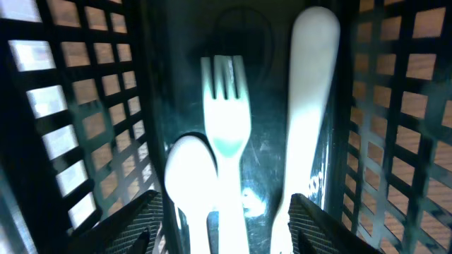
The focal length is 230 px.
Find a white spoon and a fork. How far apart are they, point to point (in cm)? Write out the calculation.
White spoon: pixel (191, 173), depth ≈ 13.1 cm
Fork: pixel (227, 106), depth ≈ 12.3 cm
Difference in the image plane ≈ 4.3 cm
Depth difference = 13.1 - 12.3 = 0.8 cm
Distance = √(difference in the image plane² + depth difference²) = √(4.3² + 0.8²) = 4.4 cm
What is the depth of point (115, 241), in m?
0.063
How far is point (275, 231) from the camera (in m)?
0.147
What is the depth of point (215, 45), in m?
0.118
